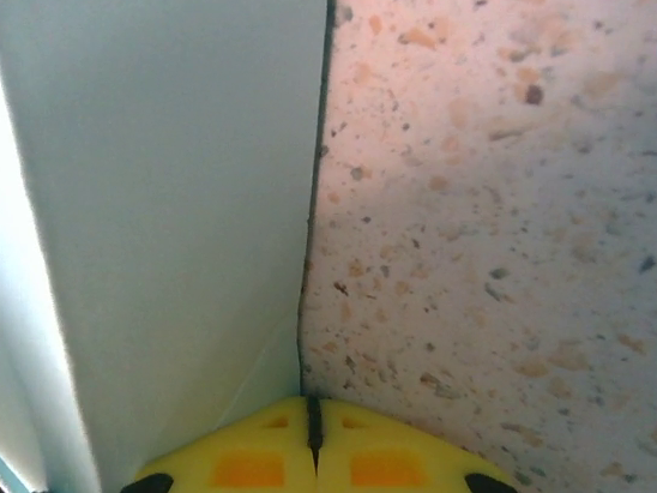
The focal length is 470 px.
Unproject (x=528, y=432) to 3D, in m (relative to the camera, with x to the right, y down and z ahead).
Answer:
(0.028, 0.026, 0.067)

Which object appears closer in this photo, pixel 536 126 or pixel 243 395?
pixel 536 126

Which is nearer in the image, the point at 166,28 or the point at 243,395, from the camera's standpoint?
the point at 166,28

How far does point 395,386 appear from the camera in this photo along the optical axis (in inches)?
3.09

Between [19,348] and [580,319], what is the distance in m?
0.07

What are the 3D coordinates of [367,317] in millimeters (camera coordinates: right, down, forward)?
(6, 12, 77)

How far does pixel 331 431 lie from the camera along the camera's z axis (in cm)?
7.5

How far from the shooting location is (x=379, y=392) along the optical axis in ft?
0.27

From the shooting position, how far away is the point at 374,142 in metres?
0.07

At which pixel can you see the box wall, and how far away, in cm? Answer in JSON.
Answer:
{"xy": [166, 196], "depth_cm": 5.5}

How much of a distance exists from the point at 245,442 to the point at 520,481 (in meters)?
0.04

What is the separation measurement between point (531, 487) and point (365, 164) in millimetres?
53

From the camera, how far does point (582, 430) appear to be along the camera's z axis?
6.2cm

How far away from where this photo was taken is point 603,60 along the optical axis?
0.156ft

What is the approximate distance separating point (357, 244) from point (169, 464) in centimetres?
4.2

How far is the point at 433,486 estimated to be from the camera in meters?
0.06

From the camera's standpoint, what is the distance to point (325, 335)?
84 millimetres

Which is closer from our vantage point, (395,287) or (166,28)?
(166,28)
